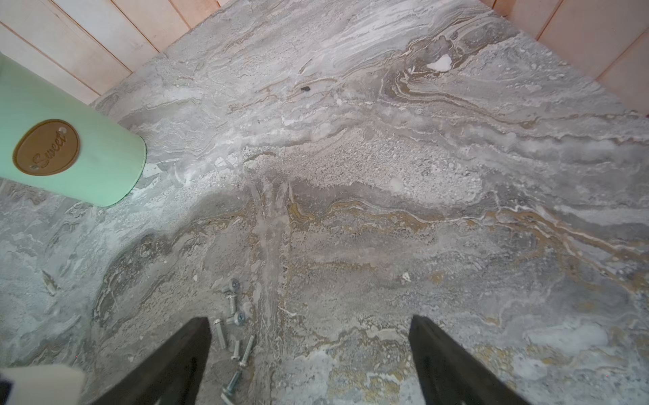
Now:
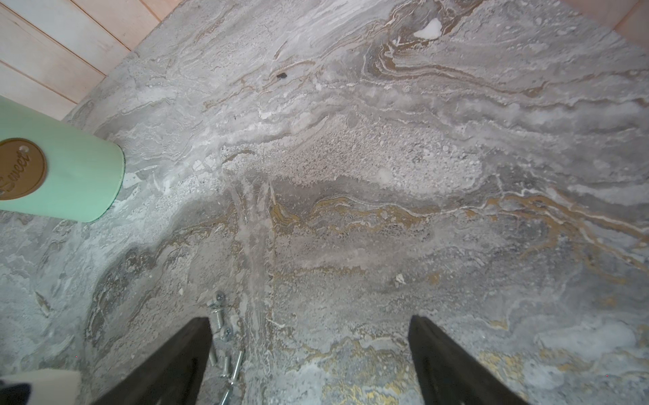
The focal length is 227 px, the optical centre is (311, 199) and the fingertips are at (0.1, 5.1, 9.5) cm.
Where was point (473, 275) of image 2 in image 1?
[471, 277]
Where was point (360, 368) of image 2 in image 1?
[366, 356]
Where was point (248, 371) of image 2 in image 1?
[258, 355]
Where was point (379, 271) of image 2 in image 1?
[387, 269]
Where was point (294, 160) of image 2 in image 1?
[313, 164]
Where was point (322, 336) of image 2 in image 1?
[331, 325]
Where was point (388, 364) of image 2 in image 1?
[392, 353]
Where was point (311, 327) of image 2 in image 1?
[321, 316]
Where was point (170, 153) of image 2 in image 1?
[193, 148]
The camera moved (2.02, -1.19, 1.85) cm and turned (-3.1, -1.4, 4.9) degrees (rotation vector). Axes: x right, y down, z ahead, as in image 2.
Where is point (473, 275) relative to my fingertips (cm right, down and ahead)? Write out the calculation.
In image 1: (471, 277)
Lens distortion: small
With the camera's turn undone = (471, 277) rotated by (3.1, 1.4, -4.9) degrees = (482, 251)
Shift in y = 251 - 275 = -24 px
Pixels from centre = 251 - 199 = 52 px
Depth = (focal length * move down - pixels from centre * move ahead) / shift = (227 * (-1.19) - 52 * 1.85) / (-24) = (-270.13 - 96.2) / (-24) = -366.33 / (-24) = 15.3 cm
Right of the camera: about 11.0 cm
Down from the camera: about 4.8 cm
Offset = (right, down, depth) - fingertips = (11.0, 4.8, 15.3) - (0.1, 5.1, 9.5) = (10.9, -0.3, 5.8) cm
Between the fingers? no
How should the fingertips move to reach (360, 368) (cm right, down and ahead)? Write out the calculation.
In image 1: (366, 356)
Lens distortion: small
With the camera's turn undone = (366, 356) rotated by (3.1, 1.4, -4.9) degrees = (382, 334)
Shift in y = 334 - 368 = -34 px
Pixels from centre = 334 - 199 = 135 px
Depth = (focal length * move down - pixels from centre * move ahead) / shift = (227 * (-1.19) - 135 * 1.85) / (-34) = (-270.13 - 249.75) / (-34) = -519.88 / (-34) = 15.3 cm
Right of the camera: about 3.3 cm
Down from the camera: about 10.7 cm
Offset = (right, down, depth) - fingertips = (3.3, 10.7, 15.3) - (0.1, 5.1, 9.5) = (3.2, 5.6, 5.8) cm
Between the fingers? no
